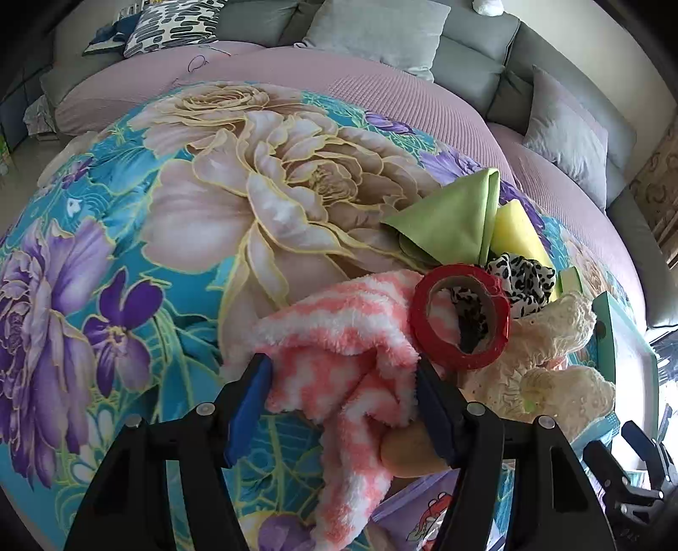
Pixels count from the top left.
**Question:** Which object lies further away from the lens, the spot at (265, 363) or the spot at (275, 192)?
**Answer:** spot at (275, 192)

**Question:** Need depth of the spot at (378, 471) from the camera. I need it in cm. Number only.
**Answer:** 9.0

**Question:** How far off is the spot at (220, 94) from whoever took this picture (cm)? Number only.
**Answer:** 24.1

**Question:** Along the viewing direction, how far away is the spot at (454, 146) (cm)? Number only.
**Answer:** 33.0

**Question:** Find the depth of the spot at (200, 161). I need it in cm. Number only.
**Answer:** 17.1

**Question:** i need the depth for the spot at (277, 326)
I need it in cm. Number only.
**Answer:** 9.9

